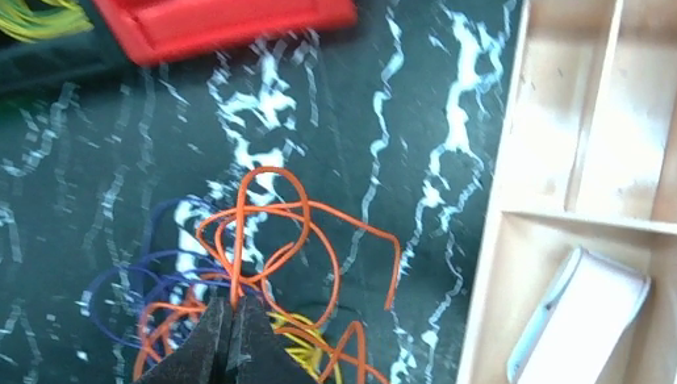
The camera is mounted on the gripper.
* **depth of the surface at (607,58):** 8 in
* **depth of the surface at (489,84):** 11 in
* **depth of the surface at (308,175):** 12 in
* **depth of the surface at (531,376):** 8 in
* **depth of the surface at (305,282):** 12 in
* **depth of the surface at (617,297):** 8 in
